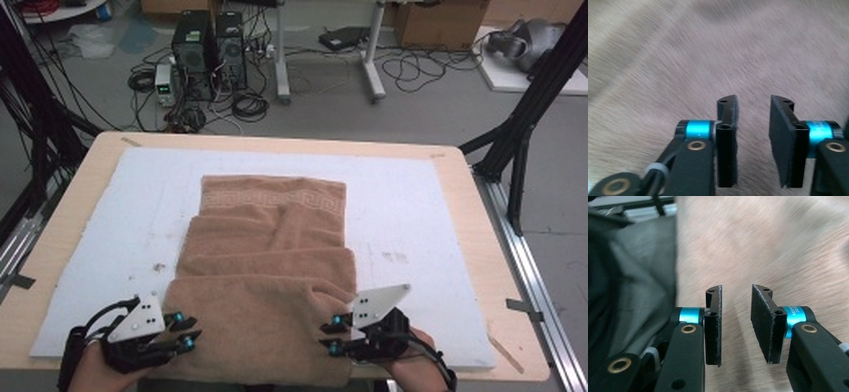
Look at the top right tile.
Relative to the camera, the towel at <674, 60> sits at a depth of 0.198 meters.
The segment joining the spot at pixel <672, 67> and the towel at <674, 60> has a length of 0.008 meters.
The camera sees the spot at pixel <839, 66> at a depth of 0.185 meters.
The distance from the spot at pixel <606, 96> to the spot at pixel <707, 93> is 0.085 meters.
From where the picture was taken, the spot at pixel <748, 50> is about 0.198 meters away.
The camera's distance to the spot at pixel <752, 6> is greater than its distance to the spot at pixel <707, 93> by 0.042 meters.
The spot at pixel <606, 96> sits 0.181 meters from the camera.
